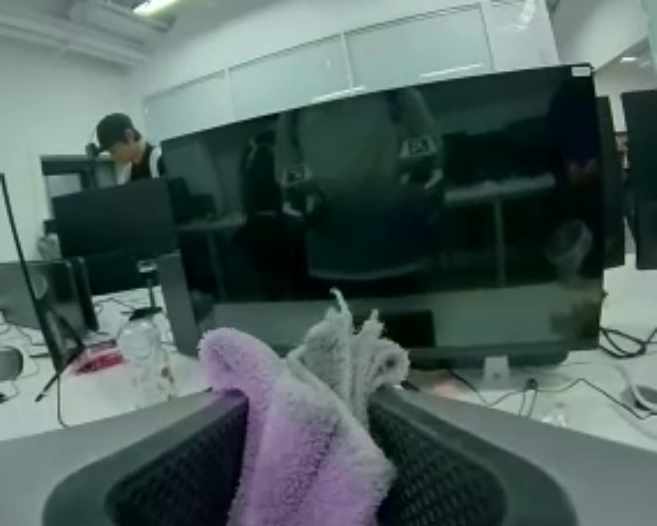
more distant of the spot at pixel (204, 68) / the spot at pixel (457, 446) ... spot at pixel (204, 68)
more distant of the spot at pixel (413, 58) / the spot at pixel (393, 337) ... spot at pixel (413, 58)
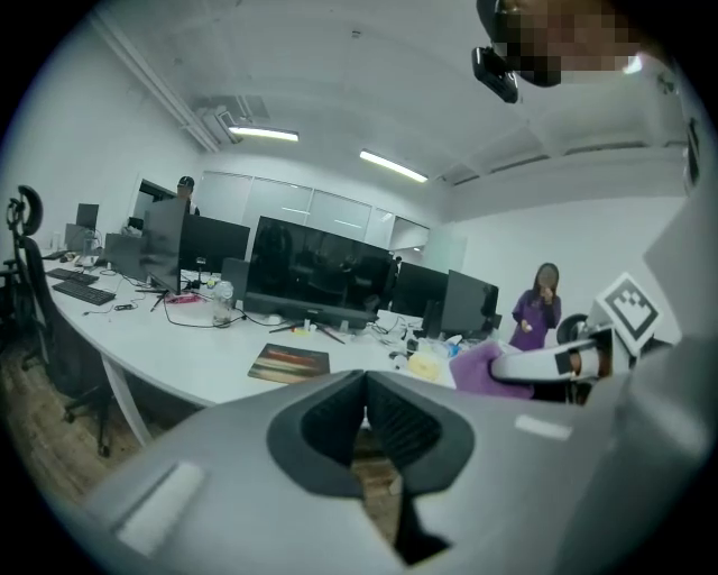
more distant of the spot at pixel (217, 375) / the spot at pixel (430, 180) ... spot at pixel (430, 180)
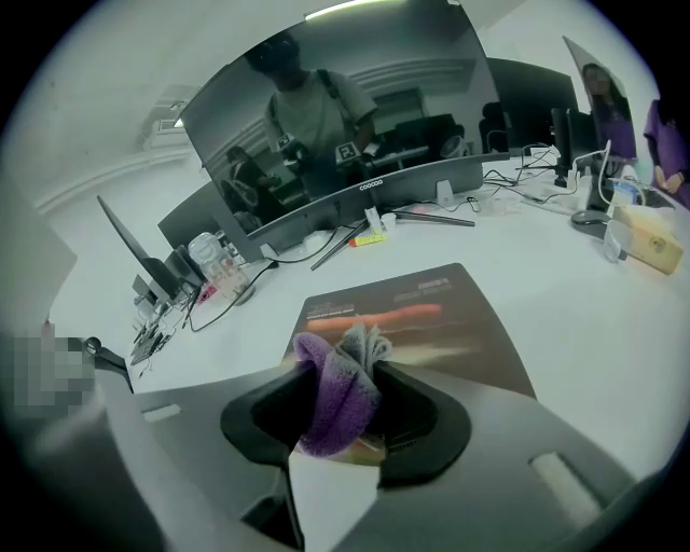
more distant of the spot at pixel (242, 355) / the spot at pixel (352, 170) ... spot at pixel (352, 170)
